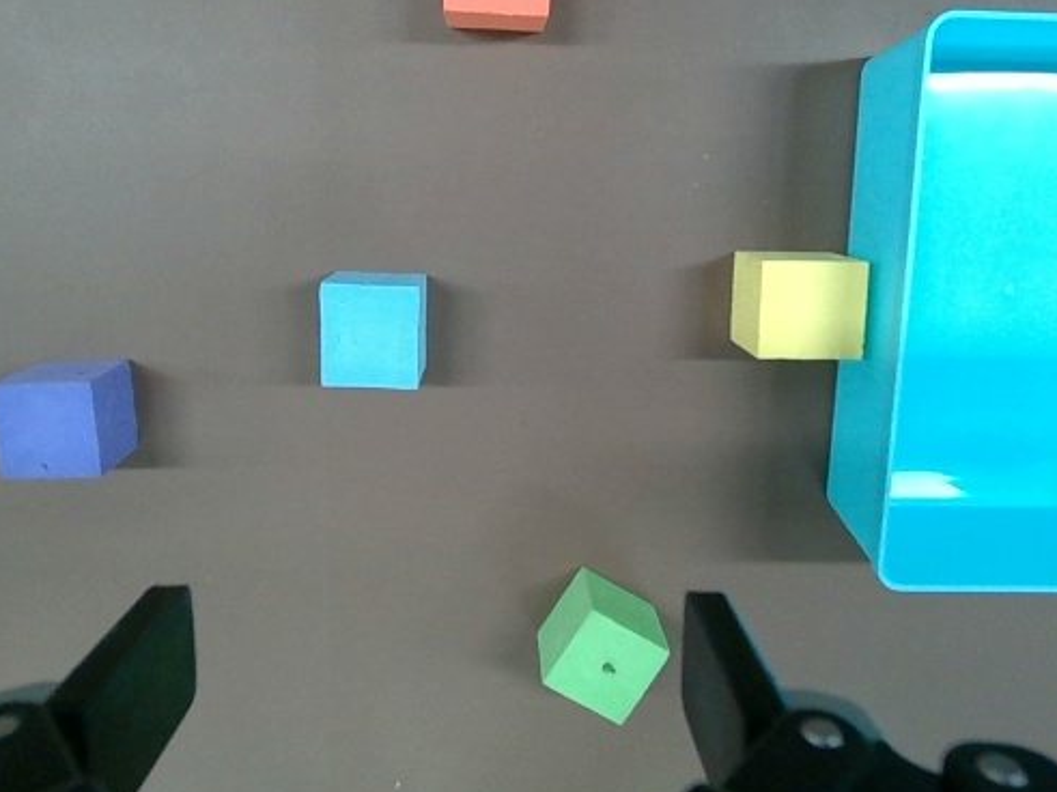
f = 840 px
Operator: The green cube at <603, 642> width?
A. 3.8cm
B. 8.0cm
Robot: B.
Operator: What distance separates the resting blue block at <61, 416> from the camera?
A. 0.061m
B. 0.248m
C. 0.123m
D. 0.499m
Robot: D.
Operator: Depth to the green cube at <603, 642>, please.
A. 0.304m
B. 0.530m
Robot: B.
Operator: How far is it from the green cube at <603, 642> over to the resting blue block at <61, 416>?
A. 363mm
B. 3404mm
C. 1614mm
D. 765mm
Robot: A.
